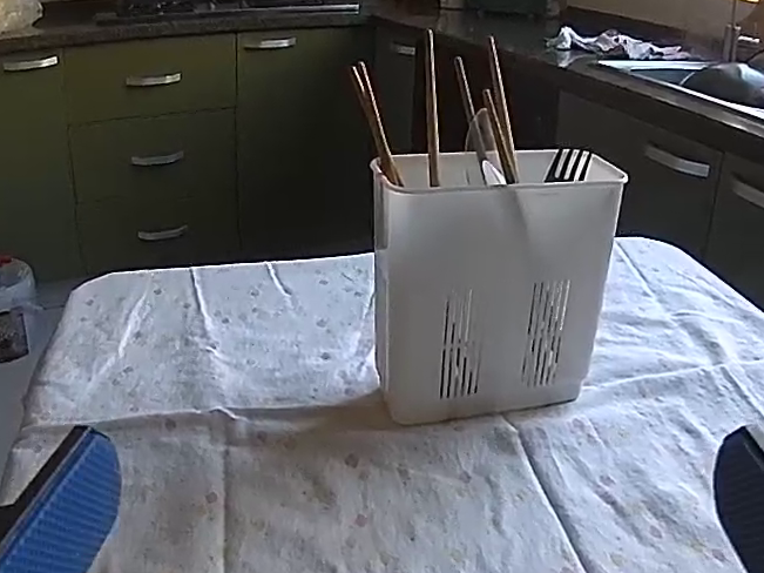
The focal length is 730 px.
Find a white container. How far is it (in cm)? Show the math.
Pixel: (489, 278)
Endpoints: (375, 289), (604, 283)
Apparent span = √((604 - 375)² + (289 - 283)²) = 229 px
Actual span ≈ 14.2 cm
Distance from the camera = focal length × actual span / apparent span = 730 × 14.2 / 229 = 45.3 cm
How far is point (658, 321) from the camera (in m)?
0.583
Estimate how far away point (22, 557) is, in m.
0.076
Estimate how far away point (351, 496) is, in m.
0.385
